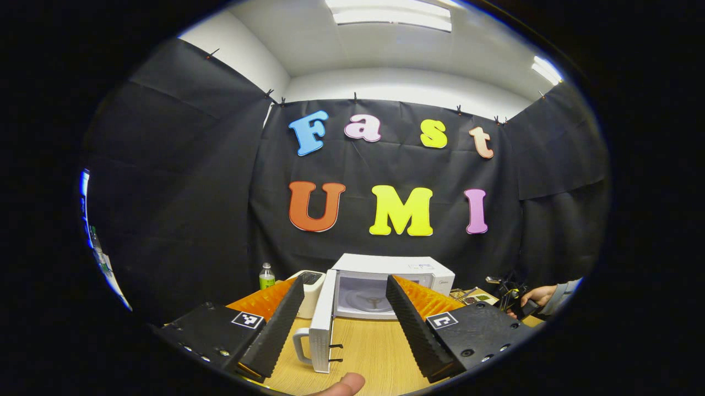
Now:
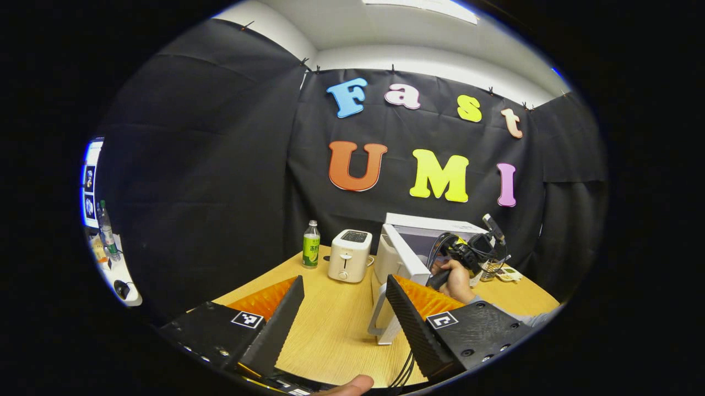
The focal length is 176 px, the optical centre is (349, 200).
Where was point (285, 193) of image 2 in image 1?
[249, 232]
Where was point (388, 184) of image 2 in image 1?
[347, 223]
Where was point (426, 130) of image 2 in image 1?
[386, 163]
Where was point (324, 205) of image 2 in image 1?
[286, 245]
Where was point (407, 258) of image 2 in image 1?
[318, 314]
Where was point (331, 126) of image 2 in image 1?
[292, 165]
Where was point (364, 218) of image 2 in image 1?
[325, 257]
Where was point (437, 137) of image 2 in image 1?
[398, 170]
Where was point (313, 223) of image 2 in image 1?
[266, 265]
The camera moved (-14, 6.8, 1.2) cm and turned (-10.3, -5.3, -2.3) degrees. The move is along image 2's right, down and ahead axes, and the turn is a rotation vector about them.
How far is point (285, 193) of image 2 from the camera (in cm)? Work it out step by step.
Same point in image 1: (249, 232)
Lens distortion: too large to triangulate
Depth by eye ≈ 98.7 cm
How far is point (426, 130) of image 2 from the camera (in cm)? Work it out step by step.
Same point in image 1: (386, 163)
Lens distortion: too large to triangulate
Depth by eye ≈ 91.6 cm
